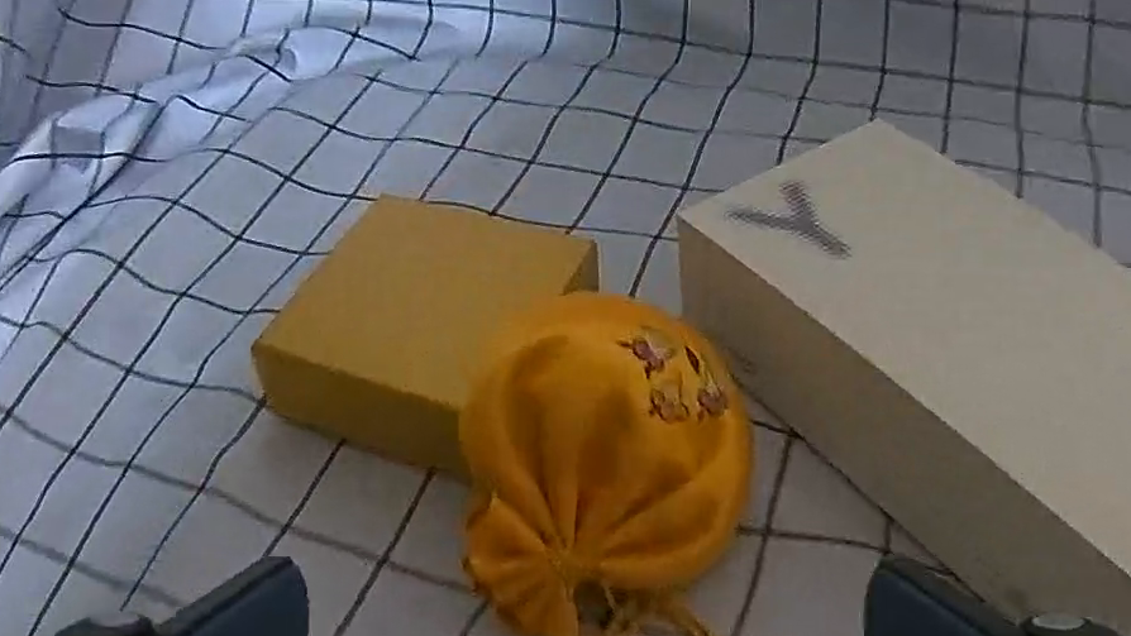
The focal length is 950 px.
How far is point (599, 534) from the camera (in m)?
0.223
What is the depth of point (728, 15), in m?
0.449
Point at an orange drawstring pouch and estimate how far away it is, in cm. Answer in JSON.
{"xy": [614, 459], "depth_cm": 22.3}
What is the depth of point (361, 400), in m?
0.274
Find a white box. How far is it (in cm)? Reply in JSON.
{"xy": [988, 377], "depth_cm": 22.4}
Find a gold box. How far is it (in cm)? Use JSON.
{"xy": [420, 326], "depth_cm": 28.2}
